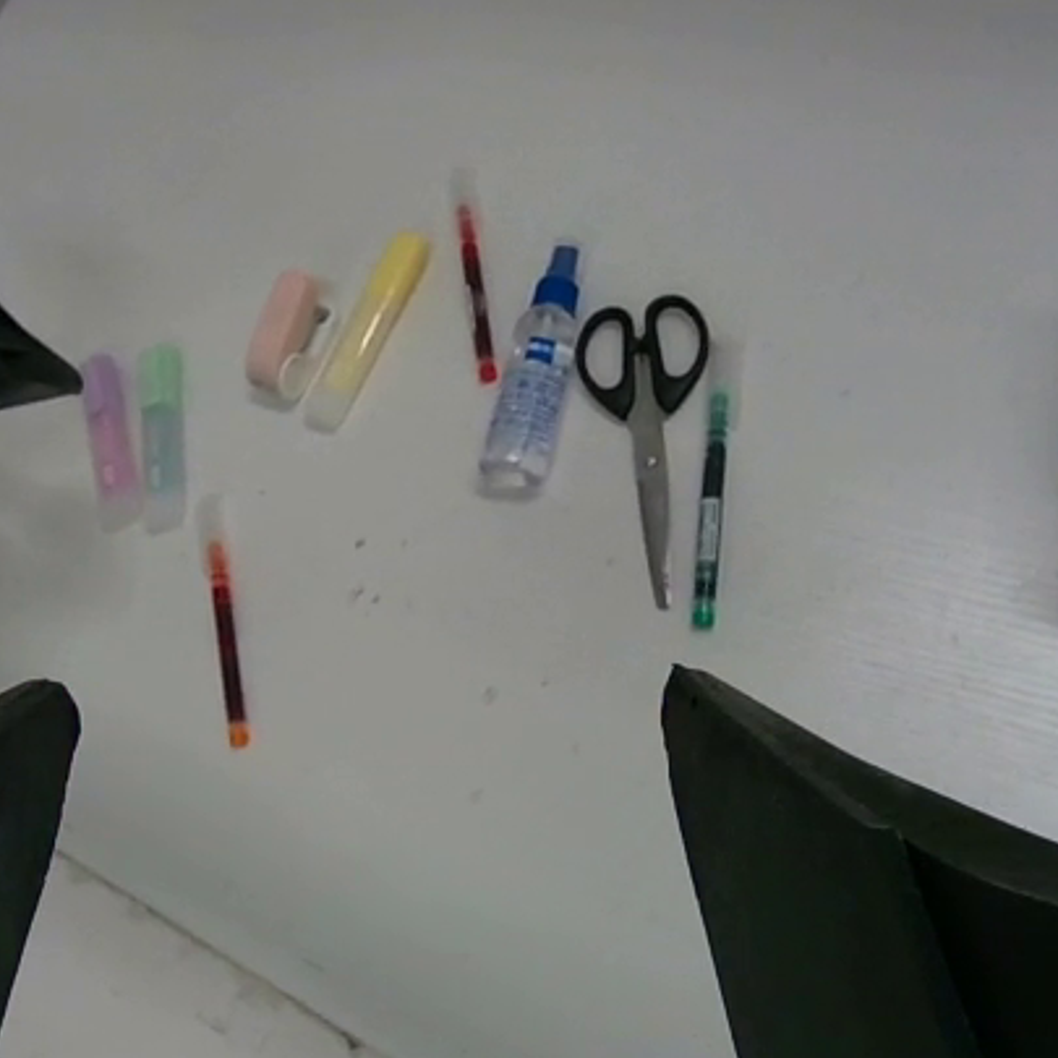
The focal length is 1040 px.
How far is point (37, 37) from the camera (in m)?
0.79
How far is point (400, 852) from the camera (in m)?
0.47
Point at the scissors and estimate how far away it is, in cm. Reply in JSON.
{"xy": [649, 393], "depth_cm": 49.5}
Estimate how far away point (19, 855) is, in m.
0.13
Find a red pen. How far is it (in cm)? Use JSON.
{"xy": [458, 184], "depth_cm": 58.7}
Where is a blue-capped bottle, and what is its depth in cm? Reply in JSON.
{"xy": [515, 463], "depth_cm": 48.6}
